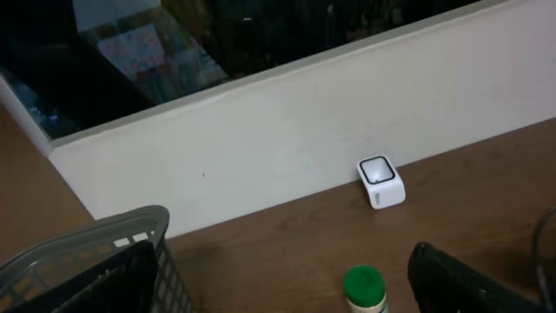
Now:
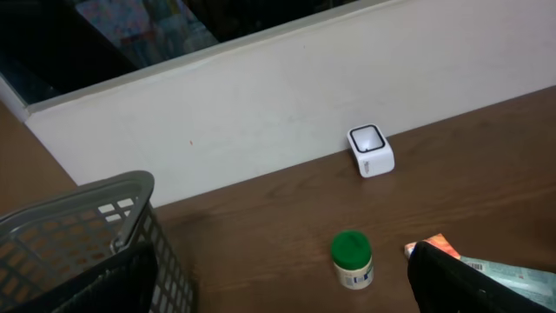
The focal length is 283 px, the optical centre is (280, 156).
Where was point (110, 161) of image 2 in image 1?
[125, 192]
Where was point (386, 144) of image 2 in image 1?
[396, 175]
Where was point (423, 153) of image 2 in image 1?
[434, 184]
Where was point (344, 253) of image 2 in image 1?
[357, 289]
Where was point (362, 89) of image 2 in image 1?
[370, 121]
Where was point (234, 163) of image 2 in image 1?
[245, 195]
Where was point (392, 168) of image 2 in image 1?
[403, 199]
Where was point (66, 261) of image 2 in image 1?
hidden
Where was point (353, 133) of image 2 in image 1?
[362, 164]
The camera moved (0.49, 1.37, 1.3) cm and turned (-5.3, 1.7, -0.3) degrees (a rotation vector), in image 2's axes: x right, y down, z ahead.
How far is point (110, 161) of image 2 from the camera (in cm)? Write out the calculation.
Same point in image 1: (125, 192)
Lens distortion: small
Without the rotation = (125, 192) rotated by (5.3, -1.7, 0.3) degrees = (115, 165)
Disparity in x = 115 - 110 = 5 px, too small to triangulate
Depth ≈ 75.4 cm
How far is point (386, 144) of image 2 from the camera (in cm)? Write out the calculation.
Same point in image 1: (396, 175)
Lens distortion: small
Without the rotation = (396, 175) rotated by (5.3, -1.7, 0.3) degrees = (386, 149)
Disparity in y = 149 - 144 = 5 px, too small to triangulate
Depth ≈ 69.0 cm
